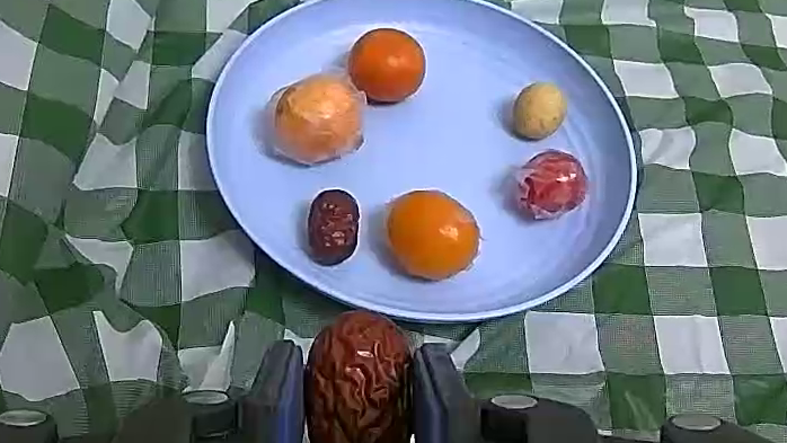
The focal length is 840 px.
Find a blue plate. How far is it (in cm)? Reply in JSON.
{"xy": [452, 141], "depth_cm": 40.8}
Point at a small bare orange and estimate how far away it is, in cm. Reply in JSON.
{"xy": [383, 60], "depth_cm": 40.7}
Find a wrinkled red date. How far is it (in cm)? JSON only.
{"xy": [359, 384], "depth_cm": 13.2}
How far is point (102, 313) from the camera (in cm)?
29.7
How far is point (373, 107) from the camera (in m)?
0.415
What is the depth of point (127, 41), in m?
0.360
